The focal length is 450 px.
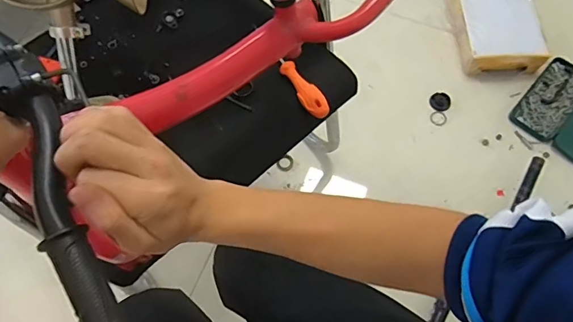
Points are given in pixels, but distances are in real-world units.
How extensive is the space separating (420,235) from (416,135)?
802 mm

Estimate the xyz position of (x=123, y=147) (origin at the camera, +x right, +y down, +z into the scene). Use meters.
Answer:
(-0.104, -0.009, 0.285)

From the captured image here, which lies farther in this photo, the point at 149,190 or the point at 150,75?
the point at 150,75

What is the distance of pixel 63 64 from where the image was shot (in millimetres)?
580

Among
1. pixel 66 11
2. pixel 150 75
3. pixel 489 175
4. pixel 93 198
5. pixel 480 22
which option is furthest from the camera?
pixel 480 22

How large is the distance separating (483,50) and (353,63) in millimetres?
381

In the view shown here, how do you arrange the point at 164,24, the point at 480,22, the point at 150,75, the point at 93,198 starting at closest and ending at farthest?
the point at 93,198 < the point at 150,75 < the point at 164,24 < the point at 480,22

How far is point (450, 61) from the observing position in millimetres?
1113

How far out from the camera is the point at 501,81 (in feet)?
3.605

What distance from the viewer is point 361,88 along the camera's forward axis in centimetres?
116.0

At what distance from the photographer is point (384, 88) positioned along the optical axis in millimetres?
1127

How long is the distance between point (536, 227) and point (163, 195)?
241 millimetres

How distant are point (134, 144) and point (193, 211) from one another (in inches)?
2.73

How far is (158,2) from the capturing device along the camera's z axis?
2.448 ft

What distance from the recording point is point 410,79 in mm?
1126

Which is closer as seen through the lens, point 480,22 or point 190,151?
point 190,151

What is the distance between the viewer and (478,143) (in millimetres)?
1085

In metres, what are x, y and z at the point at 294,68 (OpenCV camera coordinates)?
(0.012, -0.137, 0.661)

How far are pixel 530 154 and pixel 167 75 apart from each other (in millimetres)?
852

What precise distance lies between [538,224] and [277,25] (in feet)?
1.133

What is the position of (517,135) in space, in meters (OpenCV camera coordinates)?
(0.556, -0.062, 1.072)

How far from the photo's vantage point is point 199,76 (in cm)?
47.5

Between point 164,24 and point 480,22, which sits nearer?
point 164,24
